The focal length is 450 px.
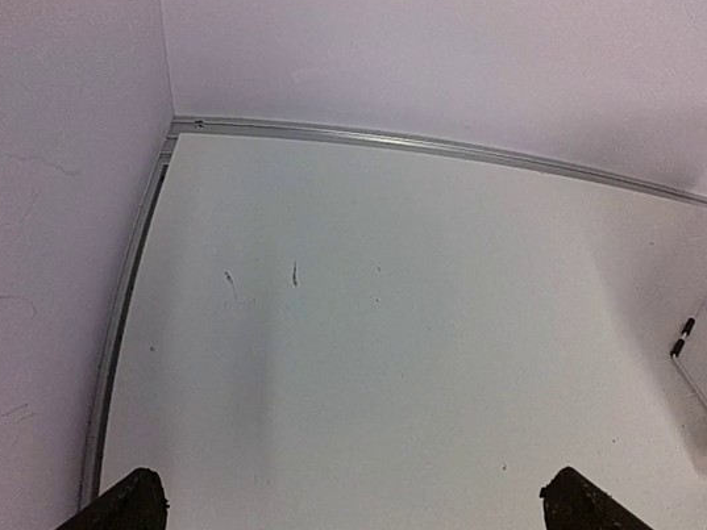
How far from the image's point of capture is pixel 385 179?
507 mm

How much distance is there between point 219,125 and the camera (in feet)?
1.757

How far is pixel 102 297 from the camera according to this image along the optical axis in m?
0.363

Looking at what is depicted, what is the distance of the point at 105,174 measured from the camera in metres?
0.355

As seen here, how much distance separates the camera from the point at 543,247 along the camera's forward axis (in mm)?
491

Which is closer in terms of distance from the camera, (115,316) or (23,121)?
(23,121)

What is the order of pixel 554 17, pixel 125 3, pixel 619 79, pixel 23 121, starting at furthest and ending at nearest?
pixel 619 79 → pixel 554 17 → pixel 125 3 → pixel 23 121

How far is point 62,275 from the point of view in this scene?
28.8 centimetres

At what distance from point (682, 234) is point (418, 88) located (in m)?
0.462

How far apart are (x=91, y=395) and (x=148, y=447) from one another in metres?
0.074

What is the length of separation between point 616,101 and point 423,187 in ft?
1.020

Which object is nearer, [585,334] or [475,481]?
[475,481]

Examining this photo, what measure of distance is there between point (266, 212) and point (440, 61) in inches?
10.57

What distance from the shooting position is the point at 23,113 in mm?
212

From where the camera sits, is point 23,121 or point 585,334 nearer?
point 23,121

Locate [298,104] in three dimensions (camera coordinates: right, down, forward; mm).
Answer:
(-70, -202, 536)

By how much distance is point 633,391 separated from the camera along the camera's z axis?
40.8 centimetres

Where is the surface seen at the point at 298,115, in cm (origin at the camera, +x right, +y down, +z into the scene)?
(-7.1, -19.3, 55.2)

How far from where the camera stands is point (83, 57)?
0.896 feet

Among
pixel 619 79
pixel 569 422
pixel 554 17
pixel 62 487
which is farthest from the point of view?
pixel 619 79

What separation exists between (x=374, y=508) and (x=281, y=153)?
386 millimetres

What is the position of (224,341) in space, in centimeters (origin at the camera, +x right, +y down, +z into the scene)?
(-11.3, 6.6, 37.6)

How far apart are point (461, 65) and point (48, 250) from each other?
1.537 feet
